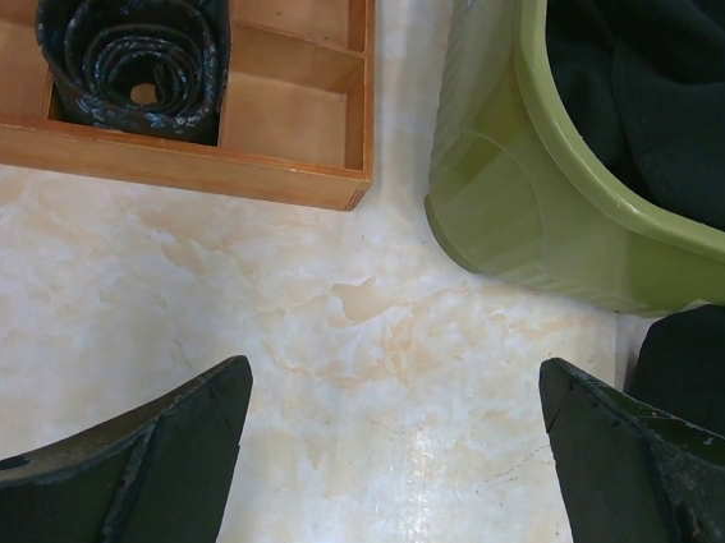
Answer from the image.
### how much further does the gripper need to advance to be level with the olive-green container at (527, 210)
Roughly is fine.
12 cm

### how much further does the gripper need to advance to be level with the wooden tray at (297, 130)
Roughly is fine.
23 cm

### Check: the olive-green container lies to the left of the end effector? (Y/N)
N

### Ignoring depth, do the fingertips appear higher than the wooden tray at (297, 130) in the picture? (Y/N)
N

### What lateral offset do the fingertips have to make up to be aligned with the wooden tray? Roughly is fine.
left: 7 cm

